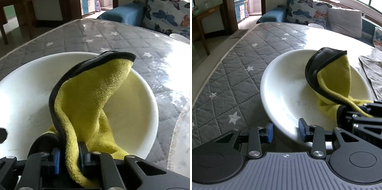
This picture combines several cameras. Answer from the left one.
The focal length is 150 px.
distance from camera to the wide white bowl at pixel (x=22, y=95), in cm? Roughly 22.3 cm.
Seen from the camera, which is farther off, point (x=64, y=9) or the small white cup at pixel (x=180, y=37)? Point (x=64, y=9), it's more distant.
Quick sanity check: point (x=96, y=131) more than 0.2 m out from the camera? no
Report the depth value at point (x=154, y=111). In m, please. That's 0.162 m.
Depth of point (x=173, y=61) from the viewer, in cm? I'd say 32.5 cm.
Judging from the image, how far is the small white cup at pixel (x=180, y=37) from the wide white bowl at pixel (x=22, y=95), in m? It comes to 1.383 m.
